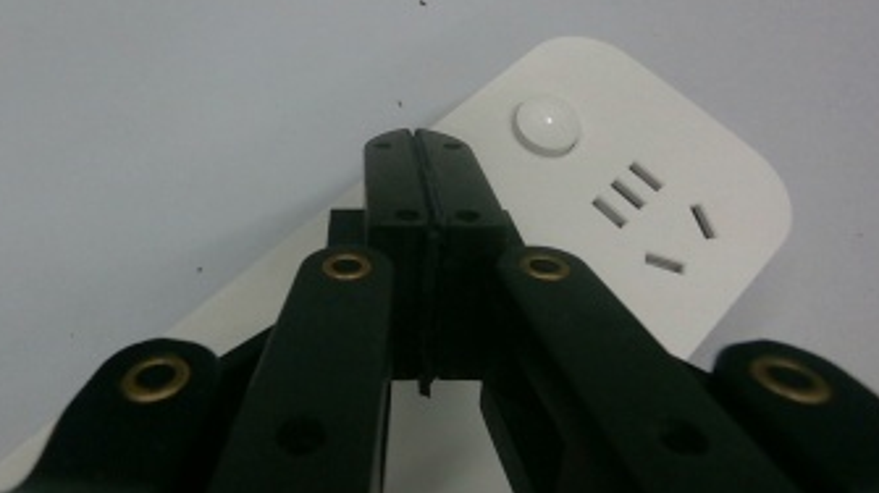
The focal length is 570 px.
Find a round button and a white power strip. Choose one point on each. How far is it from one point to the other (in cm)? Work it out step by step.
Round button: at (544, 119), depth ≈ 12.4 cm
White power strip: at (633, 187), depth ≈ 11.8 cm
Gap in the image plane ≈ 2.3 cm
Depth gap = 12.4 - 11.8 = 0.6 cm
Distance = √(gap in the image plane² + depth gap²) = √(2.3² + 0.6²) = 2.4 cm
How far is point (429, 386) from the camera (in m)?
0.086
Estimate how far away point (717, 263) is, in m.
0.112
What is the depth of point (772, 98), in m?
0.171
